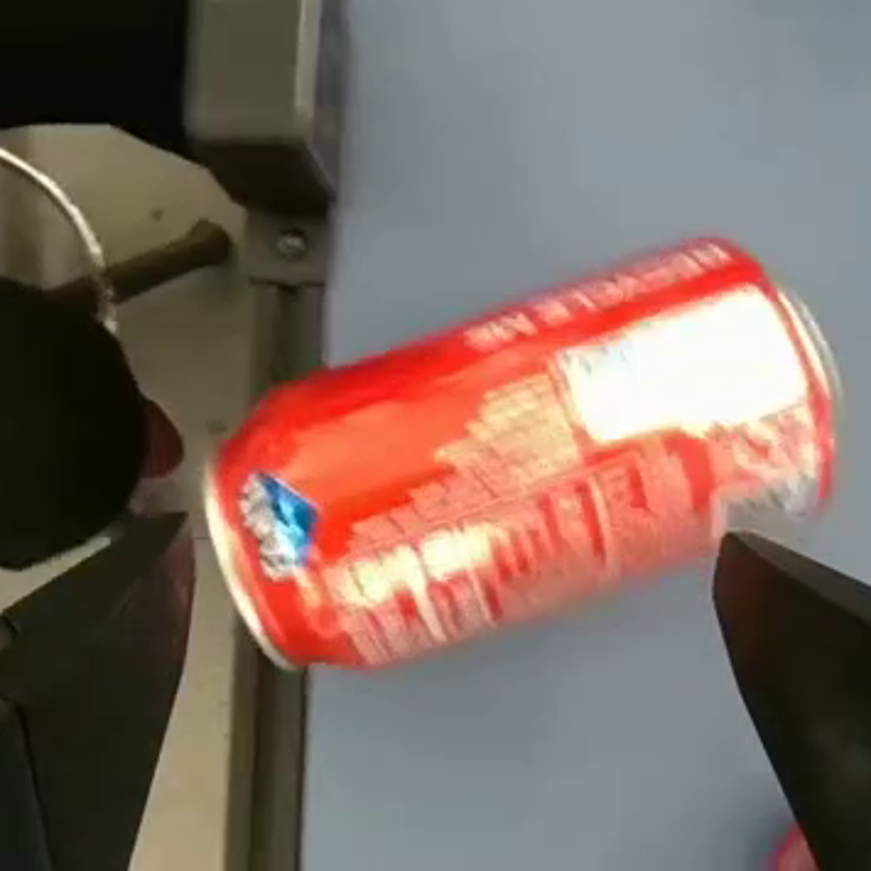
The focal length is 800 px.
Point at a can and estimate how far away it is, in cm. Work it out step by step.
Position in the image: (487, 474)
Edges: (224, 568), (826, 350)
Size in pixels = sqrt((826 - 224)**2 + (568 - 350)**2) = 640 px
Real size ~ 11.6 cm
Depth = focal length * real size / size in pixels = 800 * 11.6 / 640 = 14.5 cm
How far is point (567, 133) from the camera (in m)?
0.22
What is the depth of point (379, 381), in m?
0.15
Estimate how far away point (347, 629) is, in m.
0.15
